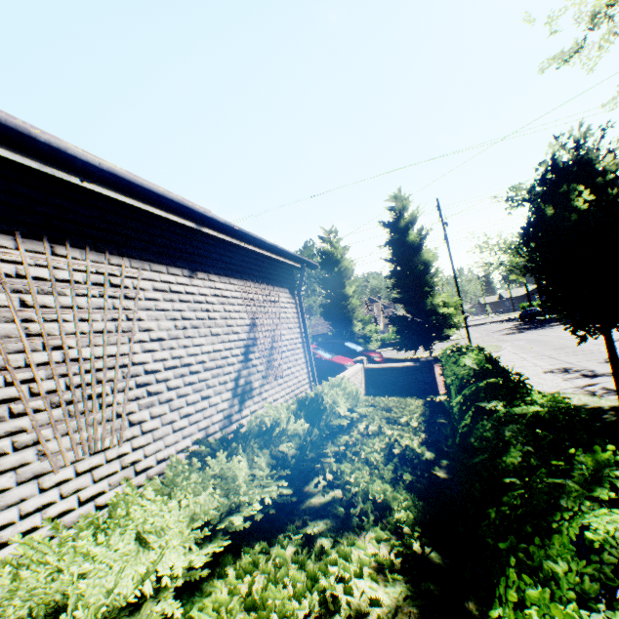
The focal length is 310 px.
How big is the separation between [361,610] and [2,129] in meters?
4.54

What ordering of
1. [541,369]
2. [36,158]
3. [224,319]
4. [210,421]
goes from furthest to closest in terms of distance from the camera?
[541,369] → [224,319] → [210,421] → [36,158]

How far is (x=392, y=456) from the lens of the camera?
17.3ft

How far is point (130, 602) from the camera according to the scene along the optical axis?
6.78 feet

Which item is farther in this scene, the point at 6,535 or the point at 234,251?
the point at 234,251

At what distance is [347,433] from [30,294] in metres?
5.10

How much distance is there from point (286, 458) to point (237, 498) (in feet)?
2.89

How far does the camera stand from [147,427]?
3.23 metres

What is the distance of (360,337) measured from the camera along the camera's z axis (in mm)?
23142

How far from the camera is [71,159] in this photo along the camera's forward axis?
2.62m

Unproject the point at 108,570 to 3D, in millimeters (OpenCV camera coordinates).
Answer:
(-1253, 1633, 1958)

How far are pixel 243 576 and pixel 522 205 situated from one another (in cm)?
914

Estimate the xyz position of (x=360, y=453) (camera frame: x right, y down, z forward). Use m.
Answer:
(0.84, 2.36, 5.11)

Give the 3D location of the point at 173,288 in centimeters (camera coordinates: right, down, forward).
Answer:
(-171, -26, 394)

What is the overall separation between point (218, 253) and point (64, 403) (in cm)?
299

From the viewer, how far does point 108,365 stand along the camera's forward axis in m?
2.98

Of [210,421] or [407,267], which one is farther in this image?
[407,267]

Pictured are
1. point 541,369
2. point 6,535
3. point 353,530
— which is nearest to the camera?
point 6,535

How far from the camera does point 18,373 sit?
232 centimetres

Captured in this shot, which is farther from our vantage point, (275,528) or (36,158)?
(275,528)

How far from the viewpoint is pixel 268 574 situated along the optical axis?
8.51 ft

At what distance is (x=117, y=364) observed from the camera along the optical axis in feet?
9.95

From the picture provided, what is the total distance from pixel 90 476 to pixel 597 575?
340 centimetres
